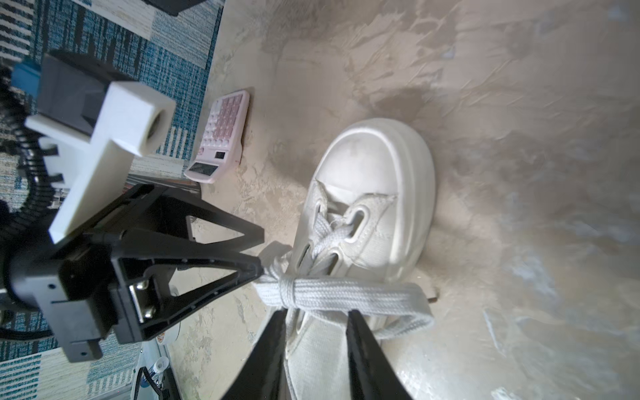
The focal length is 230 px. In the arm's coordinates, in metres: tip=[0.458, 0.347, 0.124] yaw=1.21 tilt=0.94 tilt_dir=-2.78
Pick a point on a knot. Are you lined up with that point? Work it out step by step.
Knot: pixel (287, 279)
Where the gripper would land if it went straight down: (364, 305)
Error right in the picture ≈ -0.044 m
Error up in the picture ≈ 0.010 m
Picture right, in the arm's axes = (cos(yaw), sin(yaw)) = (cos(1.21), sin(1.21)) = (0.353, 0.936)
Picture up, in the arm's axes = (-sin(yaw), cos(yaw)) = (-0.936, 0.353)
Move = error right × picture right + error up × picture up = -0.044 × (0.353, 0.936) + 0.010 × (-0.936, 0.353) = (-0.025, -0.038) m
Goal = tip + move = (0.458, 0.347) + (-0.025, -0.038) = (0.433, 0.309) m
Length of the move = √((-0.025)² + (-0.038)²) = 0.045 m
Lined up (within 0.02 m)? 0.045 ≥ 0.02, so no
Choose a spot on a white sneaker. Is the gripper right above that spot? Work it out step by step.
White sneaker: pixel (367, 211)
Where the gripper would land if it went straight down: (364, 305)
Error right in the picture ≈ 0.001 m
Error up in the picture ≈ 0.049 m
Picture right, in the arm's axes = (cos(yaw), sin(yaw)) = (cos(1.21), sin(1.21)) = (0.353, 0.936)
Picture up, in the arm's axes = (-sin(yaw), cos(yaw)) = (-0.936, 0.353)
Move = error right × picture right + error up × picture up = 0.001 × (0.353, 0.936) + 0.049 × (-0.936, 0.353) = (-0.046, 0.018) m
Goal = tip + move = (0.458, 0.347) + (-0.046, 0.018) = (0.412, 0.365) m
Length of the move = √((-0.046)² + 0.018²) = 0.049 m
Lined up (within 0.02 m)? 0.049 ≥ 0.02, so no
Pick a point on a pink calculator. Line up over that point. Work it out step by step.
Pink calculator: pixel (218, 156)
Where the gripper would land if it went straight down: (364, 305)
Error right in the picture ≈ -0.265 m
Error up in the picture ≈ 0.155 m
Picture right, in the arm's axes = (cos(yaw), sin(yaw)) = (cos(1.21), sin(1.21)) = (0.353, 0.936)
Picture up, in the arm's axes = (-sin(yaw), cos(yaw)) = (-0.936, 0.353)
Move = error right × picture right + error up × picture up = -0.265 × (0.353, 0.936) + 0.155 × (-0.936, 0.353) = (-0.239, -0.193) m
Goal = tip + move = (0.458, 0.347) + (-0.239, -0.193) = (0.219, 0.154) m
Length of the move = √((-0.239)² + (-0.193)²) = 0.307 m
Lined up before the move (within 0.02 m)? 0.307 ≥ 0.02, so no
